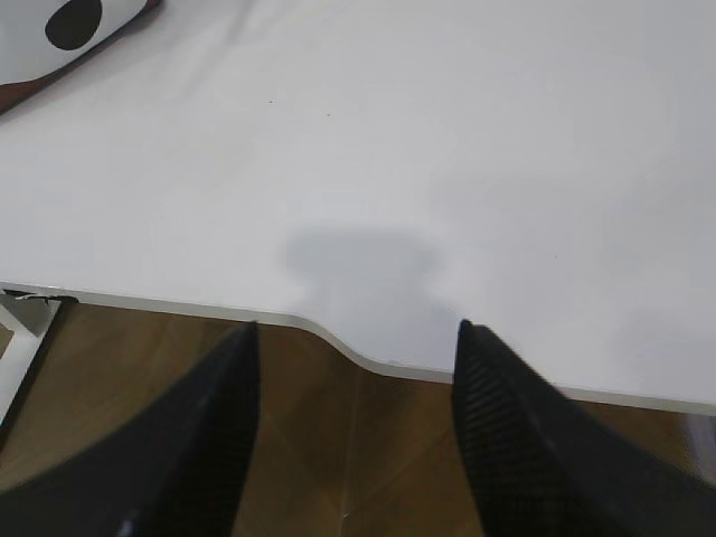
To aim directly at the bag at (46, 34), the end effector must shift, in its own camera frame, up.
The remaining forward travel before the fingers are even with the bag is 13.8 inches.
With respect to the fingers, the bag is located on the left.
